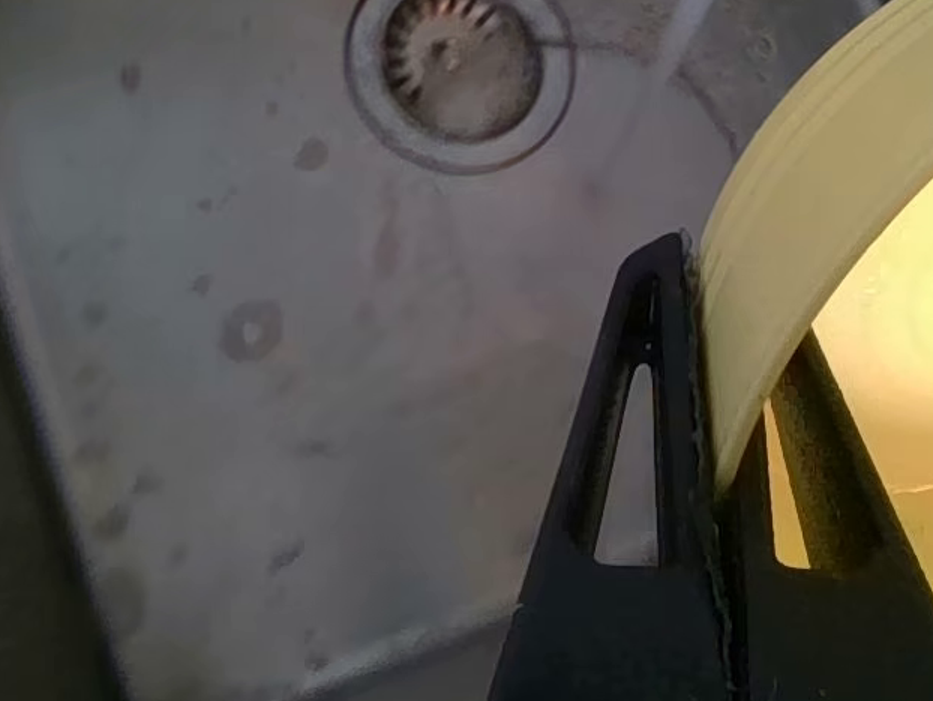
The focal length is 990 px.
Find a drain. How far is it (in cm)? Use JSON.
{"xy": [455, 35], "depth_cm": 52.7}
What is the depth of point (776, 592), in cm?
8.1
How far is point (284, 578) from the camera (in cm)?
46.3
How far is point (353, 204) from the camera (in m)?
0.502
